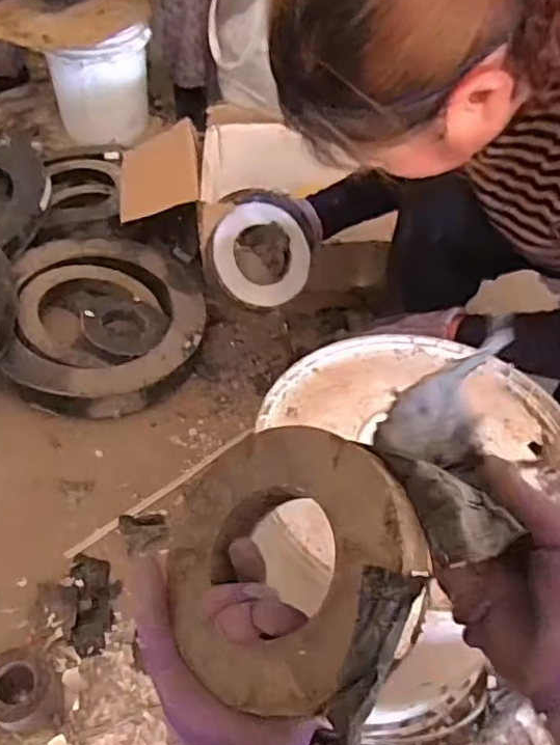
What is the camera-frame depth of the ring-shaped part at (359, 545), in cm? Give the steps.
Edge pixels: (297, 426), (297, 718)
Physical span across the view ~ 15.7 cm
Apparent span = 718 - 426 = 292 px
Focal length ~ 630 px
Depth = focal length * physical span / apparent span = 630 * 15.7 / 292 = 33.9 cm
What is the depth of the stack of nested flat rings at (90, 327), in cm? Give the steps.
Edge pixels: (13, 326), (207, 325)
Physical span across the view ~ 35.0 cm
Apparent span = sqrt((207 - 13)**2 + (326 - 325)**2) = 194 px
Depth = focal length * physical span / apparent span = 630 * 35.0 / 194 = 113.7 cm
